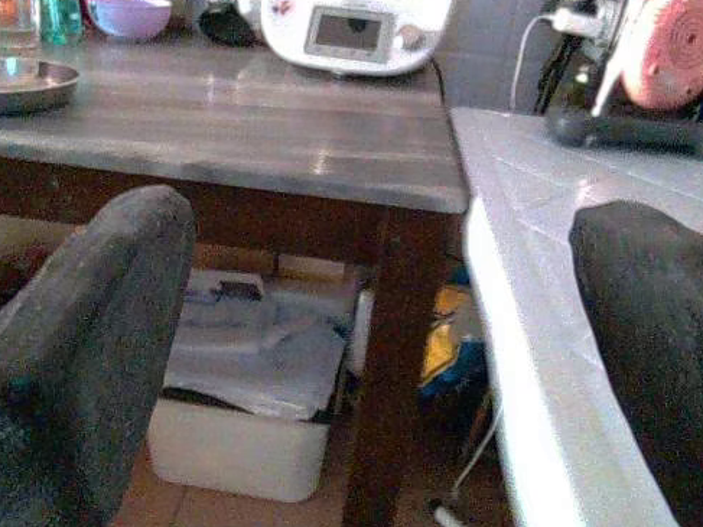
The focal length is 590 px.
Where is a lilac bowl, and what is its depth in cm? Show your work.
Location: (136, 18)
Edges: (91, 18), (169, 18)
Apparent span = 169 - 91 = 78 px
Real span ≈ 12.4 cm
Distance = focal length * real span / apparent span = 590 * 12.4 / 78 = 93.8 cm
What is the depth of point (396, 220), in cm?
50.7
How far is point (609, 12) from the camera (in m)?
0.832
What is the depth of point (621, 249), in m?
0.087
